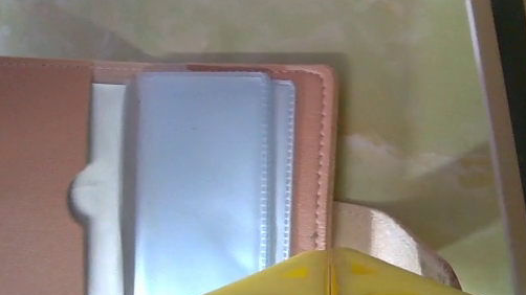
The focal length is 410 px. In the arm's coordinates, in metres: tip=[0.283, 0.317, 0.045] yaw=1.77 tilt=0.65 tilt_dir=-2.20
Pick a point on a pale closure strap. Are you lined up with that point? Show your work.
Pale closure strap: pixel (386, 233)
Spot straight below the gripper: (377, 233)
Error right in the image: about 0.003 m
Error up in the image: about 0.000 m
Image right, in the arm's axes = (cos(yaw), sin(yaw)) = (cos(1.77), sin(1.77)) = (-0.198, 0.980)
Image up, in the arm's axes = (-sin(yaw), cos(yaw)) = (-0.980, -0.198)
Move = error right * image right + error up * image up = 0.003 * (-0.198, 0.980) + 0.000 * (-0.980, -0.198) = (-0.001, 0.003) m
New position = tip + move = (0.283, 0.317) + (-0.001, 0.003) = (0.282, 0.320) m
Distance to move = sqrt((-0.001)^2 + 0.003^2) = 0.003 m
Lined up (within 0.02 m)? 0.003 < 0.02, so yes
